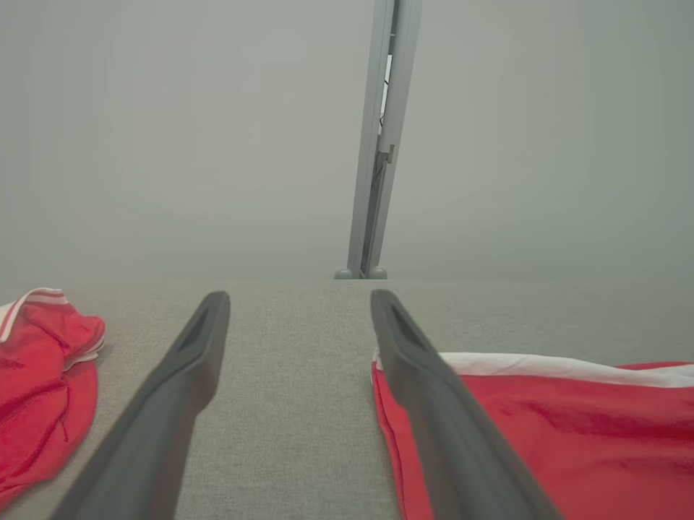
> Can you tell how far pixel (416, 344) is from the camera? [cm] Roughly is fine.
Around 9 centimeters.
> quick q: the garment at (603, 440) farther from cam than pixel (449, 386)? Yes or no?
Yes.
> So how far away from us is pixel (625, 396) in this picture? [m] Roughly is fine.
Around 0.29 meters.
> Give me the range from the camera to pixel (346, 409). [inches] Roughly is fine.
Around 11 inches.
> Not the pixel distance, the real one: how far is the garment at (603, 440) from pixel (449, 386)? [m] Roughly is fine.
Around 0.26 meters.
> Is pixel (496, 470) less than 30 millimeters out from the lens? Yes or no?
No.
